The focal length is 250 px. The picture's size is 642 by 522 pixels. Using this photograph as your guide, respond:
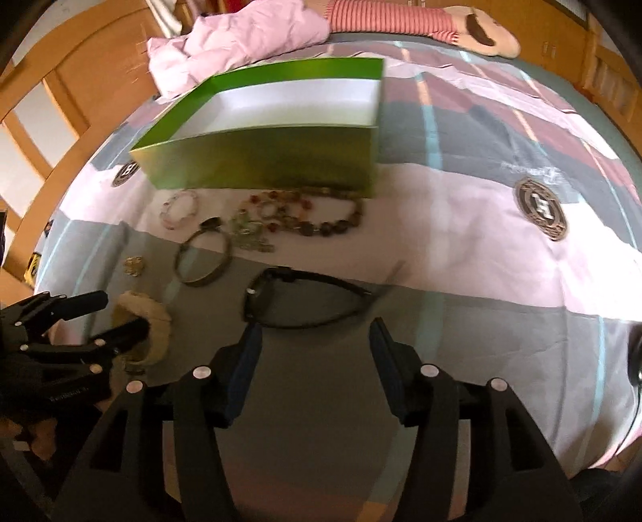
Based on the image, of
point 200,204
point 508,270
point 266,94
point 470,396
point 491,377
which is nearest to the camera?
point 470,396

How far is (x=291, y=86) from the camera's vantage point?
0.974 ft

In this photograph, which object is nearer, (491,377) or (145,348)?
(491,377)

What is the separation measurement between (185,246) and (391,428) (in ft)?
0.743

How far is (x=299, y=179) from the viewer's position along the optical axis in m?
0.206

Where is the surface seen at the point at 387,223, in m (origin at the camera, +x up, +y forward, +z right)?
(0.030, 0.192, 0.057)

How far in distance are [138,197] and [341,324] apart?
12.30 inches

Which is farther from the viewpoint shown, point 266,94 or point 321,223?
point 266,94

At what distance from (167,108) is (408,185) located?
61.7cm

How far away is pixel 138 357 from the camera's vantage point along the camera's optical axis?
154mm

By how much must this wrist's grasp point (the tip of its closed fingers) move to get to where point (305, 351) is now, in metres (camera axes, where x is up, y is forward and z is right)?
(-0.022, 0.024, -0.008)

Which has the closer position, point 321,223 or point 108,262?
point 321,223

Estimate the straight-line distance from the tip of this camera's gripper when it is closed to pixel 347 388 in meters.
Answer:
0.047

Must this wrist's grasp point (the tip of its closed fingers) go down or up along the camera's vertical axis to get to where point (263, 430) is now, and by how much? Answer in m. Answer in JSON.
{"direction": "down", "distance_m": 0.072}

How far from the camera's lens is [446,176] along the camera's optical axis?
0.209 m

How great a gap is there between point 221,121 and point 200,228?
0.230 metres

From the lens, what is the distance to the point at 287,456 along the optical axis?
11.9 cm

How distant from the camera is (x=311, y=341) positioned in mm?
156

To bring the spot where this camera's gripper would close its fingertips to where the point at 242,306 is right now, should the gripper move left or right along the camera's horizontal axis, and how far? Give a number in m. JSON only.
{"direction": "left", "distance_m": 0.056}

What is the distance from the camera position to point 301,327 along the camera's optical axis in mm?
161

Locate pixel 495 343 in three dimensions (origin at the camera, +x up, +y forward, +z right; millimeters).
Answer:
(-57, 133, 125)

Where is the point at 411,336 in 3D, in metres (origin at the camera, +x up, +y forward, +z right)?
(-0.049, 0.148, 0.062)

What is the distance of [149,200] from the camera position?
0.260 metres

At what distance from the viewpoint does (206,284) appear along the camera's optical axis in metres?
0.188

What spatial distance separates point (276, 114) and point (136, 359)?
342mm

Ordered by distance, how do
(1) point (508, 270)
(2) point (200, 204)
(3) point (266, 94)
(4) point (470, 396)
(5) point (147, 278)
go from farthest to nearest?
1. (3) point (266, 94)
2. (2) point (200, 204)
3. (5) point (147, 278)
4. (1) point (508, 270)
5. (4) point (470, 396)

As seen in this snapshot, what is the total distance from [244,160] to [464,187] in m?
0.207
